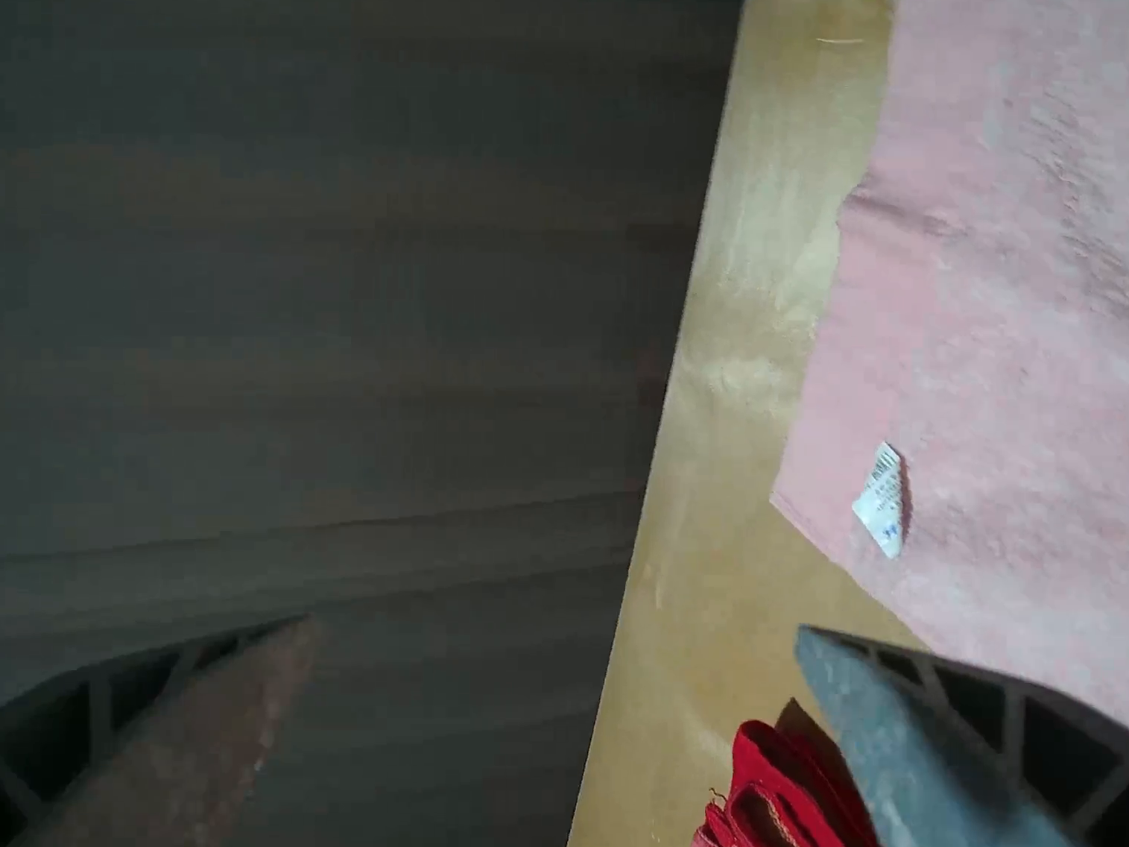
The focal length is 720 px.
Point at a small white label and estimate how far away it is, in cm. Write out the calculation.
Location: (880, 505)
Edge pixels: (876, 542), (878, 448)
Size in pixels = sqrt((878 - 876)**2 + (542 - 448)**2) = 94 px
Actual size ~ 4.0 cm
Depth = focal length * actual size / size in pixels = 720 * 4.0 / 94 = 30.6 cm
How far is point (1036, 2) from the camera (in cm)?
20.9
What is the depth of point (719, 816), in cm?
37.6
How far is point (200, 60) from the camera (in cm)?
72.5
